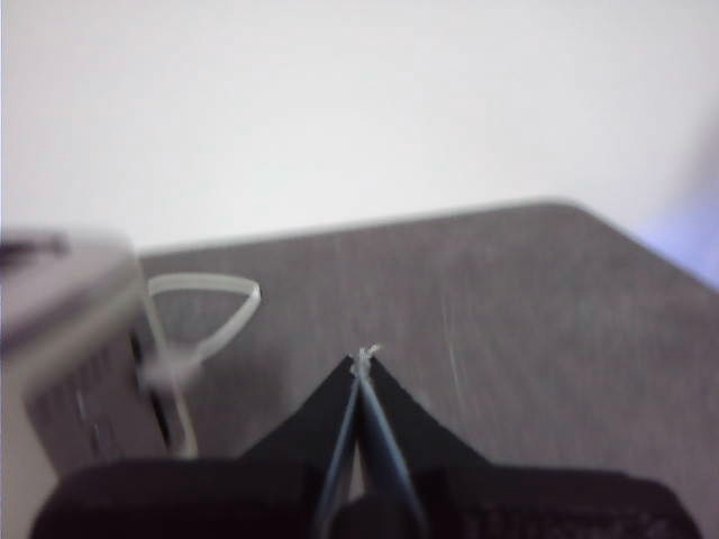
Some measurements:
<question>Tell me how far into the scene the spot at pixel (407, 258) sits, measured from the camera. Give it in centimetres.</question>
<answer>64.7 cm</answer>
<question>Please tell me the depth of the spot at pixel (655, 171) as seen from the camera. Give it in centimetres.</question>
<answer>78.3 cm</answer>
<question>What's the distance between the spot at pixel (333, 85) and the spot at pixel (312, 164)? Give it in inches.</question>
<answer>4.4 in</answer>
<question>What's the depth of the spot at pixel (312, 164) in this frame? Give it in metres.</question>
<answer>0.725 m</answer>
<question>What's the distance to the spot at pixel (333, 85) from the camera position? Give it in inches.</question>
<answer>26.5 in</answer>
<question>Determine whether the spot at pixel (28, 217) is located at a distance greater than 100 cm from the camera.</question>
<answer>nope</answer>
